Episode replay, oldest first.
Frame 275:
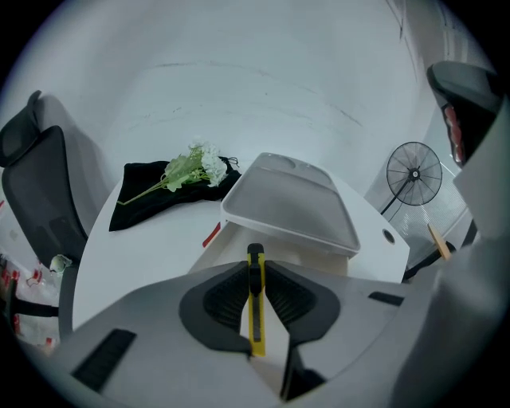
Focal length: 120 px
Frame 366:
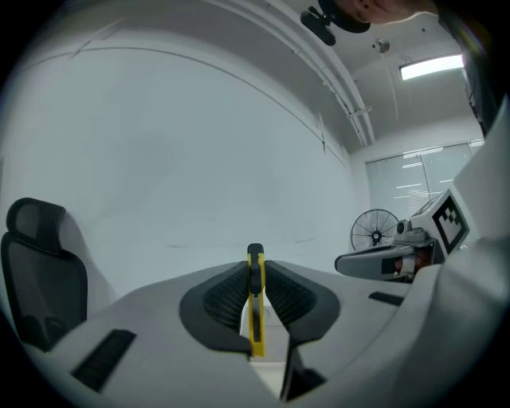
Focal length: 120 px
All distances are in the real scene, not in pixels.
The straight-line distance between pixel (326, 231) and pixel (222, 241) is 1011 mm.
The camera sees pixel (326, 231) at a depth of 1069 mm.
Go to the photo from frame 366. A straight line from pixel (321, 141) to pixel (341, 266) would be 1514 mm long.
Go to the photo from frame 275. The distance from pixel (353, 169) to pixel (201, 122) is 1128 mm.
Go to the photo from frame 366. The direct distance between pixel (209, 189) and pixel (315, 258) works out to 987 mm.
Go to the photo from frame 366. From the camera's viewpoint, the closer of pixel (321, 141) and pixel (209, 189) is pixel (209, 189).
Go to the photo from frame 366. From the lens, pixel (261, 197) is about 649 mm away.
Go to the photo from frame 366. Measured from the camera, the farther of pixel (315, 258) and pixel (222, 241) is pixel (315, 258).
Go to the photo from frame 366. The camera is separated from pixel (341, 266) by 129 mm.
